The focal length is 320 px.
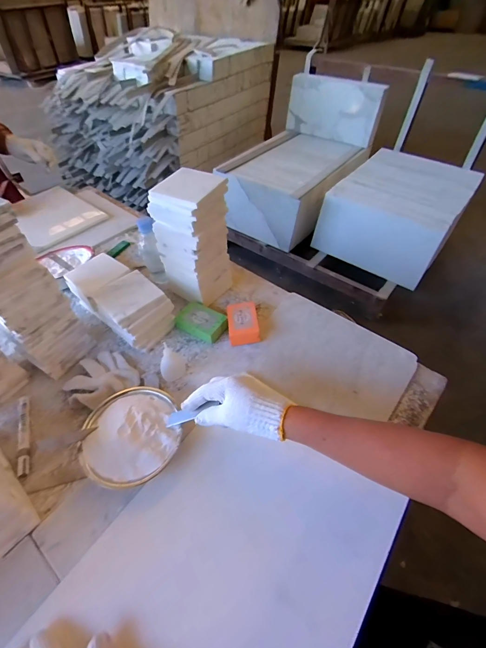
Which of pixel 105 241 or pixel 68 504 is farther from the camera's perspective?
pixel 105 241

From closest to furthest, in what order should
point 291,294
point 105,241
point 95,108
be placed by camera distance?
point 291,294 < point 105,241 < point 95,108

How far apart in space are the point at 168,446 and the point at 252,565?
185 millimetres

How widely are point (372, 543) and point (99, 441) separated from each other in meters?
0.388

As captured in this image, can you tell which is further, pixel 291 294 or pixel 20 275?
pixel 291 294

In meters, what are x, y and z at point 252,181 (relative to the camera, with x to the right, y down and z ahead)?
(0.054, -0.776, 1.733)

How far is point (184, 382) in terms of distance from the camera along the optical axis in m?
0.590

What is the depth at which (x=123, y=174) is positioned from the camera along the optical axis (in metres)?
2.175

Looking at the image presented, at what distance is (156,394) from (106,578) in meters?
0.238

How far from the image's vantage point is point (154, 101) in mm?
1848

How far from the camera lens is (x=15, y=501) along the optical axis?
0.417 metres

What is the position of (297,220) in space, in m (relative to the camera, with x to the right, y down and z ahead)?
(0.309, -0.584, 1.803)

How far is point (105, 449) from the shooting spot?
1.475ft

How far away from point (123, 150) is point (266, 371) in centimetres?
207.1

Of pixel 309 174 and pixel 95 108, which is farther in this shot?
pixel 95 108

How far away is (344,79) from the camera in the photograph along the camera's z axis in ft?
6.243

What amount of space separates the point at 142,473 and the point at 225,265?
434mm

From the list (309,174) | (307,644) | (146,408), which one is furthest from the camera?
(309,174)

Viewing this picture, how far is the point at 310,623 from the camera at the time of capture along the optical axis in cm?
36.7

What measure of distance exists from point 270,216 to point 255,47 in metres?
1.159

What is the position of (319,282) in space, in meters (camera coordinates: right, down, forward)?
(0.449, -0.243, 1.862)

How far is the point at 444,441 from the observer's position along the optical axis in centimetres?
36.2

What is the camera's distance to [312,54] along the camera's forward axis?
2052 mm
